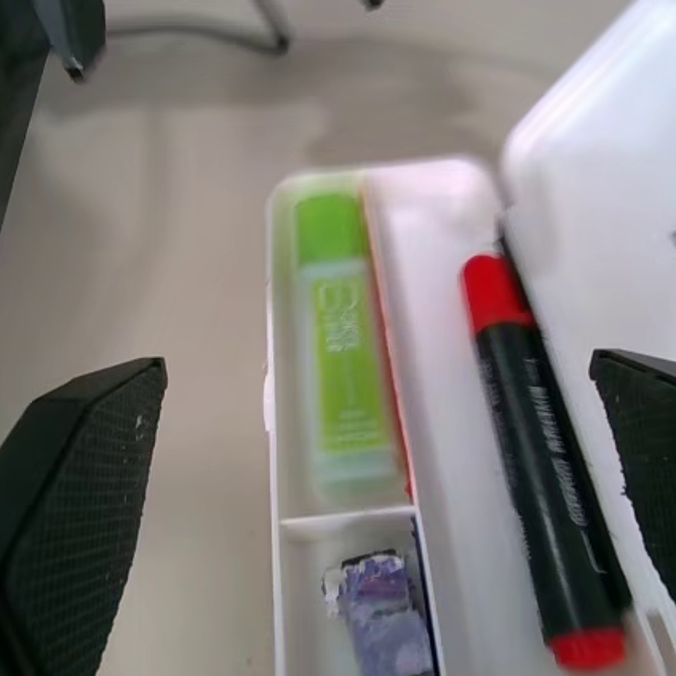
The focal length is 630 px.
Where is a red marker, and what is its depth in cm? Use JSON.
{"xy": [542, 488], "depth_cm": 17.1}
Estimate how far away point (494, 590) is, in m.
0.166
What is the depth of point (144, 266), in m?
0.254
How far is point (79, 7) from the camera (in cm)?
16.5
